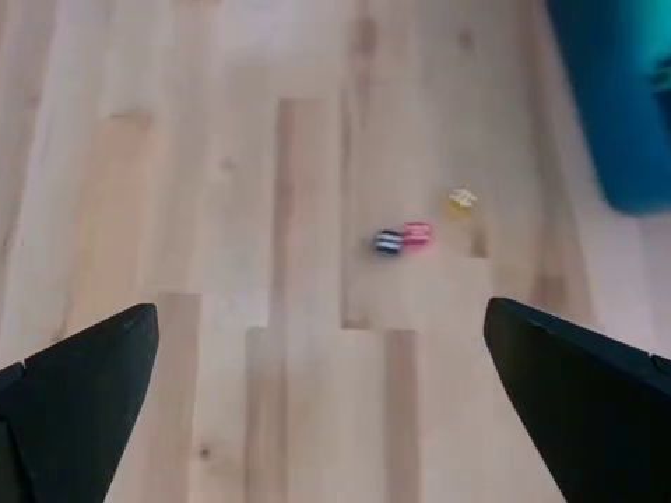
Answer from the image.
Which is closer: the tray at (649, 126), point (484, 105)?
the tray at (649, 126)
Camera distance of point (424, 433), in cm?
26.0 cm
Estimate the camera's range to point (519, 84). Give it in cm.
31.0 cm
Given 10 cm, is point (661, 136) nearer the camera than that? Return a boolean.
false
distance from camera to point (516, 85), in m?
0.310 m
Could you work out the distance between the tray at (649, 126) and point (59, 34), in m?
0.388 m
